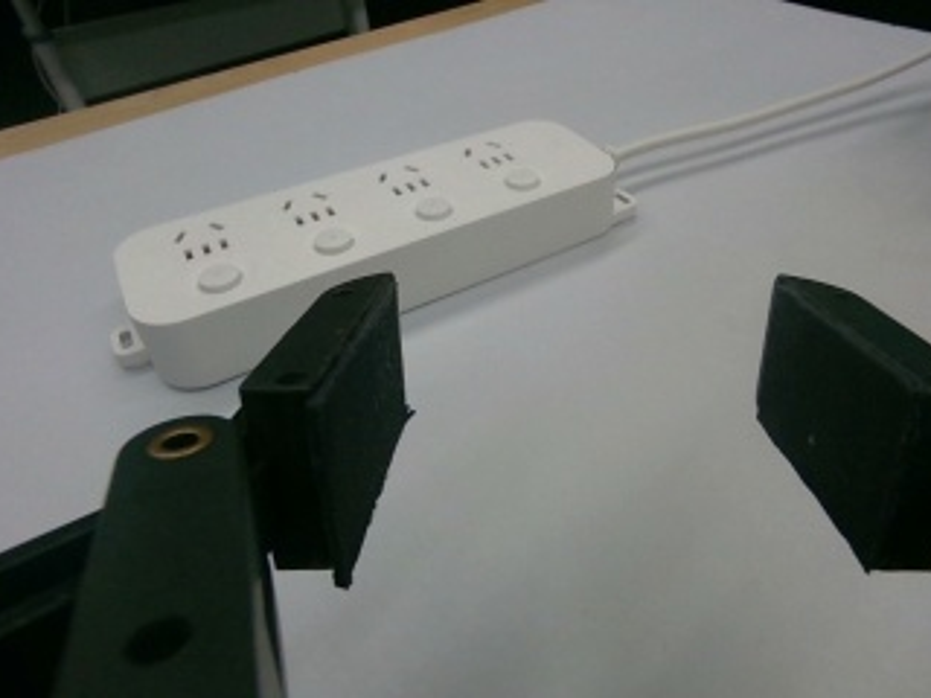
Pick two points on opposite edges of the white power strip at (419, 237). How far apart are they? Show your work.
True size ≈ 19.2 cm
Edges: (133, 319), (611, 183)
Size in the image = √((611 - 133)² + (319 - 183)²) = 497 px
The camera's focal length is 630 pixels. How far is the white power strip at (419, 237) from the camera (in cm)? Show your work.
Depth = focal length · true size / size in the image = 630 · 19.2 / 497 = 24.3 cm
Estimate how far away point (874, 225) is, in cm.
30.2
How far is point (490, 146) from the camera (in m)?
0.30
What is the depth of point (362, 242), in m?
0.24
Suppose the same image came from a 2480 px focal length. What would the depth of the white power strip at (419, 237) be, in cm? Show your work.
Depth = focal length · true size / size in the image = 2480 · 19.2 / 497 = 95.8 cm
